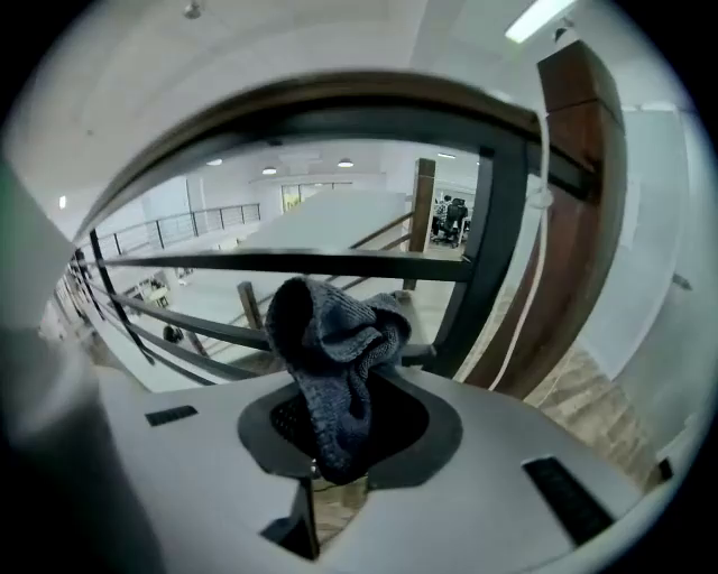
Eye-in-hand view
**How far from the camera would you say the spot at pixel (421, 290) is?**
Estimated at 1.724 meters.

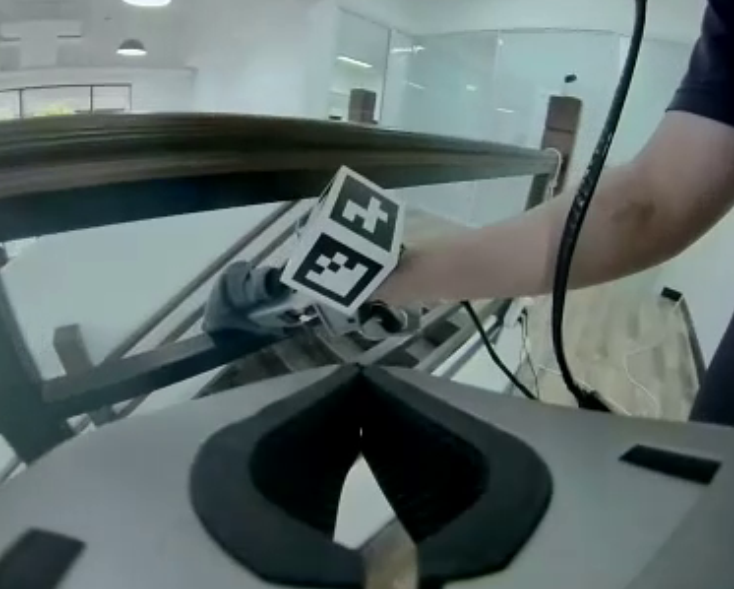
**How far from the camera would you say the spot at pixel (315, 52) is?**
Estimated at 2.305 meters.

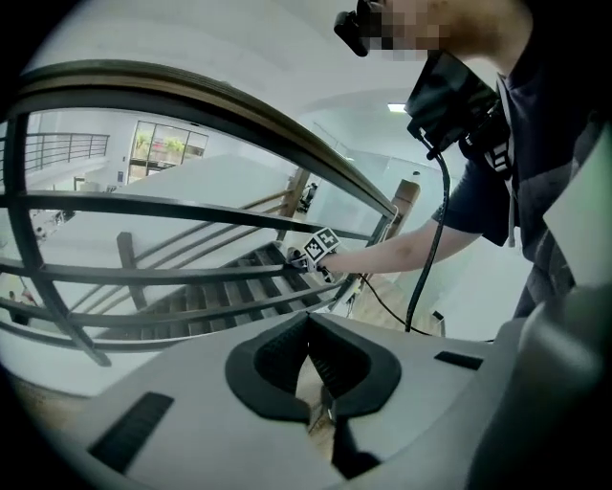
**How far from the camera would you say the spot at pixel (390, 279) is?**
Estimated at 2.506 meters.

